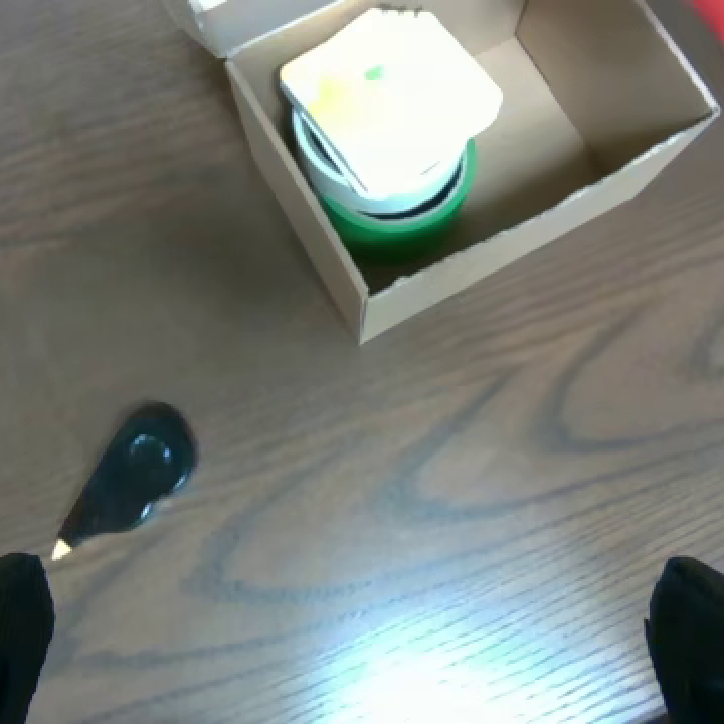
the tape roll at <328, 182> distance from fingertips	24.9 cm
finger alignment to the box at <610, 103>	right 14.9 cm, then up 4.3 cm
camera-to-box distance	36.4 cm
